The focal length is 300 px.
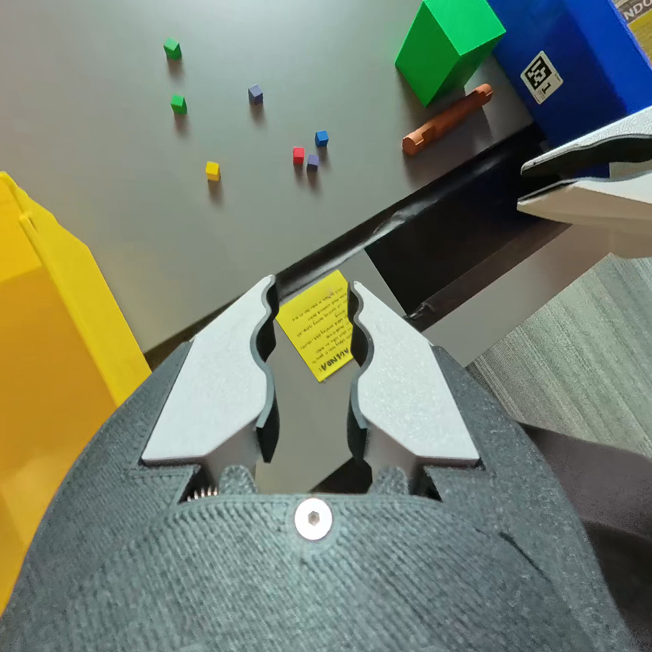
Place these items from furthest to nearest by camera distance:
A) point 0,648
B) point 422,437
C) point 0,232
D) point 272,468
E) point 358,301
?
point 272,468 → point 0,232 → point 358,301 → point 422,437 → point 0,648

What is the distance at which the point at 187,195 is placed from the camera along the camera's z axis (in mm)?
266

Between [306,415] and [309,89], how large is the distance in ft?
1.061

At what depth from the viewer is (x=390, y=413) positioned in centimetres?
7.4

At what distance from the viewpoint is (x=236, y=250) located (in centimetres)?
27.2

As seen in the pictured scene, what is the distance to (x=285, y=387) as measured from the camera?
0.896 ft

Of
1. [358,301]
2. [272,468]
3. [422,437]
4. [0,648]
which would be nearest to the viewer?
[0,648]

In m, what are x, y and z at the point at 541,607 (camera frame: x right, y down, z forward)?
(0.029, 0.039, 0.044)

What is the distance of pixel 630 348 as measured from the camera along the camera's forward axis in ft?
4.242

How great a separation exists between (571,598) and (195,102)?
0.375 metres

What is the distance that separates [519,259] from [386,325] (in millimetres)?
307

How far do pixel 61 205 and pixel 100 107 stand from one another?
3.82 inches

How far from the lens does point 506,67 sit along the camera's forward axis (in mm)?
342

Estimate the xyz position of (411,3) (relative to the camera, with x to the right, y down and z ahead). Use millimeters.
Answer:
(95, -365, 328)

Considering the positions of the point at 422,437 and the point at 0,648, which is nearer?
the point at 0,648

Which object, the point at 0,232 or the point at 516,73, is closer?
the point at 0,232

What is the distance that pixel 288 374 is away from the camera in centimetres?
27.5

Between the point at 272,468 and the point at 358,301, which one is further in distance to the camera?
the point at 272,468

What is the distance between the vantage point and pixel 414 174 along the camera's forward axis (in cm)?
31.5

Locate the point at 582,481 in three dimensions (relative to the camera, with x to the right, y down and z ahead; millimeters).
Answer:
(209, 127, 257)

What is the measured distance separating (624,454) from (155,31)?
0.570 meters

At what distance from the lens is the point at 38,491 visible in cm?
22.6

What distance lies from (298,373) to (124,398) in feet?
0.463
